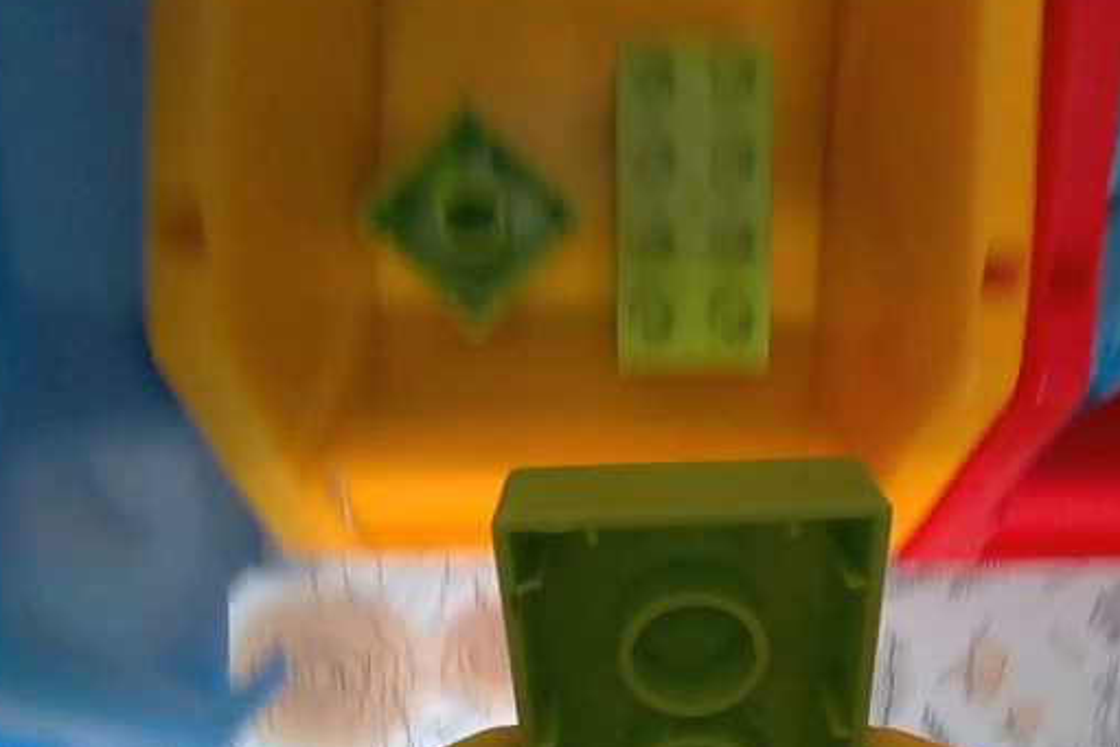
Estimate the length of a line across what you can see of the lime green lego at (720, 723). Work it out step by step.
Actual span ≈ 3.0 cm
Edge pixels: (522, 723), (864, 723)
Span in the image = 864 - 522 = 342 px
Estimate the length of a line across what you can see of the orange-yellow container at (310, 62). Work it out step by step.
Actual span ≈ 12.0 cm
Edge pixels: (152, 243), (1029, 243)
Span in the image = 1029 - 152 = 877 px
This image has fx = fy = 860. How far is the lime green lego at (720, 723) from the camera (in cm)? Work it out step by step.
Depth = focal length * actual span / span in the image = 860 * 3.0 / 342 = 7.5 cm
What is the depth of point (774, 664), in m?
0.081
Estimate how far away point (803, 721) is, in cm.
8.3
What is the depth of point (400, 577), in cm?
19.7
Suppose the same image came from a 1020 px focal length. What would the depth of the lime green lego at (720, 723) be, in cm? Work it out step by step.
Depth = focal length * actual span / span in the image = 1020 * 3.0 / 342 = 8.9 cm
